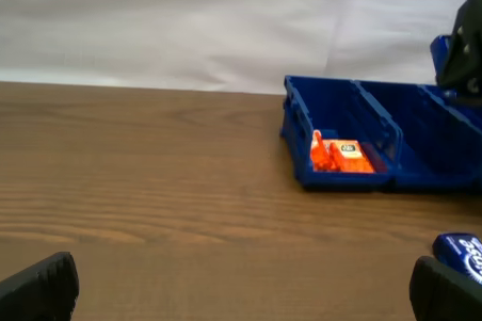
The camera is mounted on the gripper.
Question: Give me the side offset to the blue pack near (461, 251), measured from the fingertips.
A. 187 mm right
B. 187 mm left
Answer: A.

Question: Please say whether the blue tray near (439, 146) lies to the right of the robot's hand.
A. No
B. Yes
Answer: B.

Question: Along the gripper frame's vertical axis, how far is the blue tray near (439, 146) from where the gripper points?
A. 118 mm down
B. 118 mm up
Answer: A.

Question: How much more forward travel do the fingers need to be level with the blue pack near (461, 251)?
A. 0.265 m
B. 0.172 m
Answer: B.

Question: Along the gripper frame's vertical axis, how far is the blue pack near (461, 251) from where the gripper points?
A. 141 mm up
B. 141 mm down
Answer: B.

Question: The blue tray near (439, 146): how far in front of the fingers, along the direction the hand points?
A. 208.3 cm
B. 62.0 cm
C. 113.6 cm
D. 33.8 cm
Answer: D.

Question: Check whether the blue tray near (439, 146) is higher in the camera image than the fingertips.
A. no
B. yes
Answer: B.

